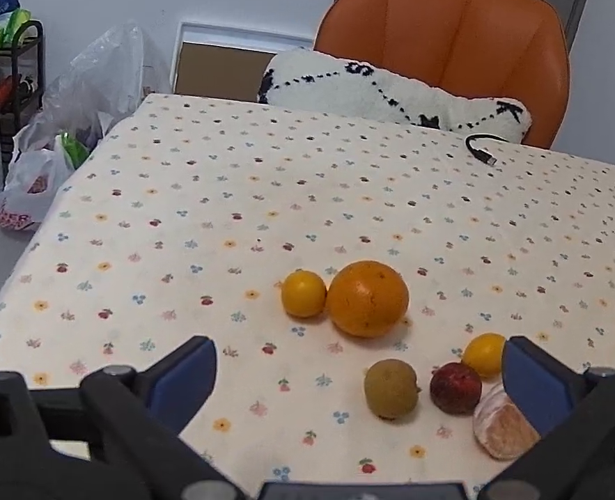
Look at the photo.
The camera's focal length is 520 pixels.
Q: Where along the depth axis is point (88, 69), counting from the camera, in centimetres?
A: 139.6 centimetres.
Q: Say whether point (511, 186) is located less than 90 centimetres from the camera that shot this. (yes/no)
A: Yes.
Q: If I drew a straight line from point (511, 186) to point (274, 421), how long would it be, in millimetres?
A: 349 millimetres or so.
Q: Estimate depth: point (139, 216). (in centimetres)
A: 33.5 centimetres.
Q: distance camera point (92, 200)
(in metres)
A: Close to 0.340 metres.
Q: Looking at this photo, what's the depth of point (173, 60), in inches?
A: Close to 63.4 inches.
